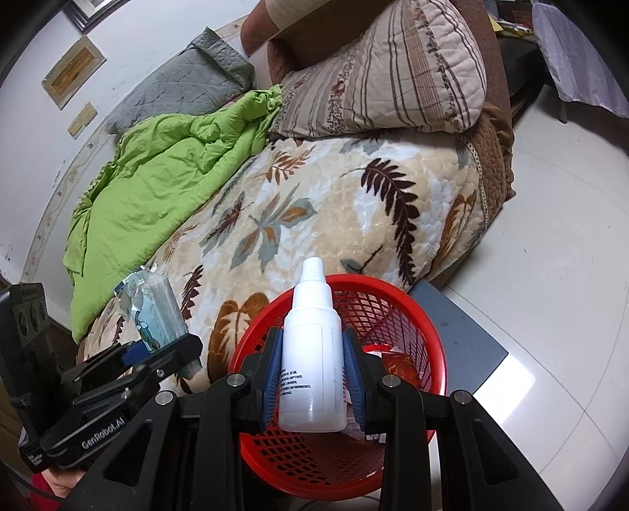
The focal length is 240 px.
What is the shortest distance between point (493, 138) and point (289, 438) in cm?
54.2

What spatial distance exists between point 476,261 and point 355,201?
1.612 feet

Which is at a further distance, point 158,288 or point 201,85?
point 201,85

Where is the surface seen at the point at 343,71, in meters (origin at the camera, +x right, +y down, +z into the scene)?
(0.073, -0.437, 0.390)

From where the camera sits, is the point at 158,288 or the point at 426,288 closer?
the point at 158,288

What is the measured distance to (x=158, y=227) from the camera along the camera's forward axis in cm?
66.3

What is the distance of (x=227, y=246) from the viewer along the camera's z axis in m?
0.40

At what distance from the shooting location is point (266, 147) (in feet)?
2.14

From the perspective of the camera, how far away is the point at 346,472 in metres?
0.17

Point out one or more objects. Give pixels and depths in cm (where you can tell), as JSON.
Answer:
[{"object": "tissue pack", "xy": [151, 315], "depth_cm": 13.1}, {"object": "tiled floor", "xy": [550, 275]}, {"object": "white plastic bottle", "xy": [313, 354], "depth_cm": 10.1}]

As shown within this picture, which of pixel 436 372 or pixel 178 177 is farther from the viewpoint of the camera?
pixel 178 177

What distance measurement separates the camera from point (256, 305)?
11.52 inches

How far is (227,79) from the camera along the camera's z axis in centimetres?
71.6

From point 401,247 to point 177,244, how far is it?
0.51m

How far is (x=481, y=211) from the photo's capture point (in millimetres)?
344

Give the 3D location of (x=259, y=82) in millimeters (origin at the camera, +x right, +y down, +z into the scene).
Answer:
(-208, -777, 750)

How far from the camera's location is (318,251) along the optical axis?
0.956 feet

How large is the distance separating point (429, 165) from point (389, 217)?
0.10 m
